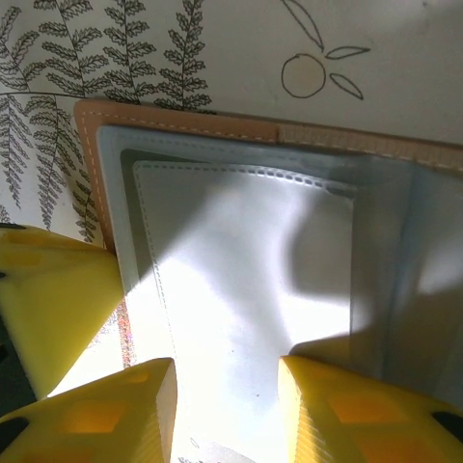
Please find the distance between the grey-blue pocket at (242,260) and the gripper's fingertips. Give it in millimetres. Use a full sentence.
Distance from the claw tips to the grey-blue pocket at (242,260) is estimated at 30 millimetres.
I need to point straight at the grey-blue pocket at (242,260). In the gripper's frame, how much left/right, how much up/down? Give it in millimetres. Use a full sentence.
The sideways and vertical offset from the gripper's axis to the grey-blue pocket at (242,260) is 3 millimetres to the right and 29 millimetres up.
